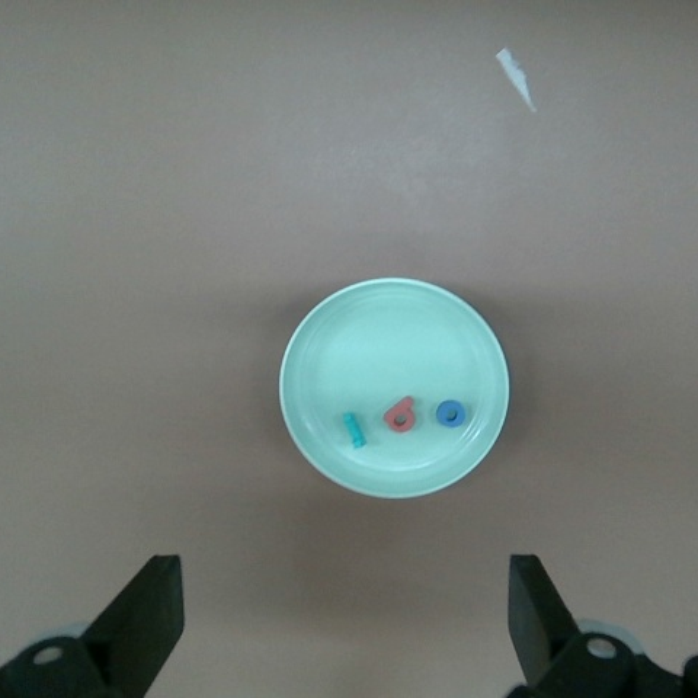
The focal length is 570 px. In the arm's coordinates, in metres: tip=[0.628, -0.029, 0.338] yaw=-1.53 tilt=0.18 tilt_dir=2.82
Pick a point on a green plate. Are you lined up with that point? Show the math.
Green plate: at (386, 341)
Going straight down, the gripper lands at: (396, 325)
Offset right in the image ≈ -0.010 m
Offset up in the image ≈ -0.015 m
Image right, in the arm's axes = (cos(yaw), sin(yaw)) = (cos(-1.53), sin(-1.53)) = (0.041, -0.999)
Image up, in the arm's axes = (-sin(yaw), cos(yaw)) = (0.999, 0.041)
Move = offset right × image right + offset up × image up = -0.010 × (0.041, -0.999) + (-0.015) × (0.999, 0.041) = (-0.015, 0.009) m
Goal = tip + move = (0.628, -0.029) + (-0.015, 0.009) = (0.613, -0.020) m
Length of the move = √((-0.015)² + 0.009²) = 0.017 m
Lined up (within 0.02 m)? 0.017 < 0.02, so yes
